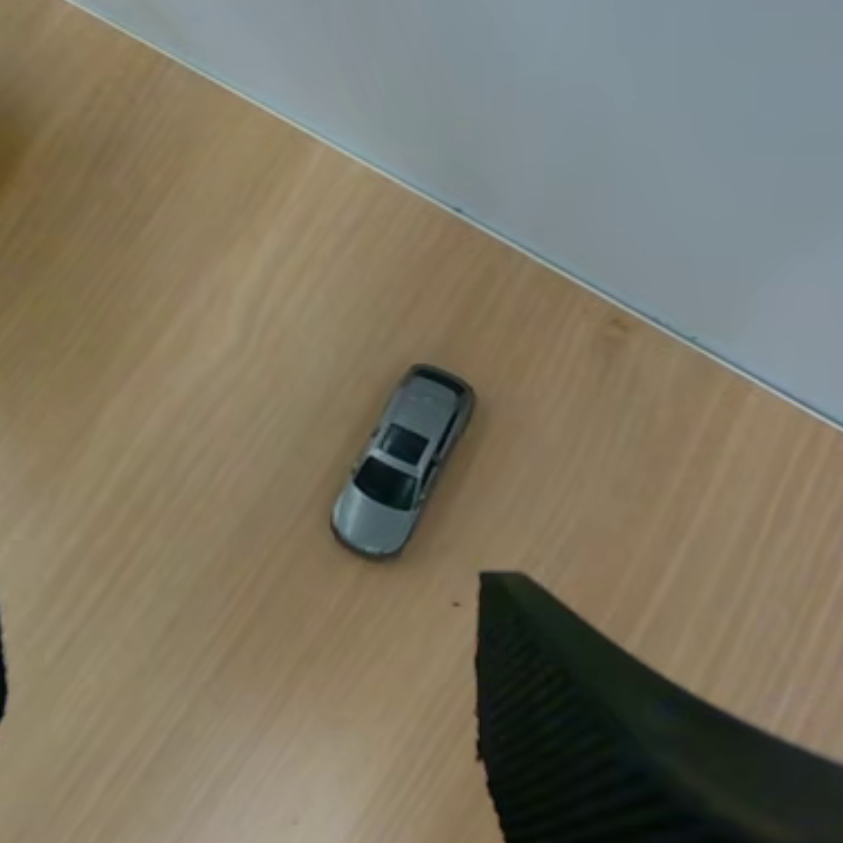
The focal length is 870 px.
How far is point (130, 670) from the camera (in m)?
0.283
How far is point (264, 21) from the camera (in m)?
0.292
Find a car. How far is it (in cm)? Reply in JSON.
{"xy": [427, 415], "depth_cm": 28.0}
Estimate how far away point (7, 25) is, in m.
0.369
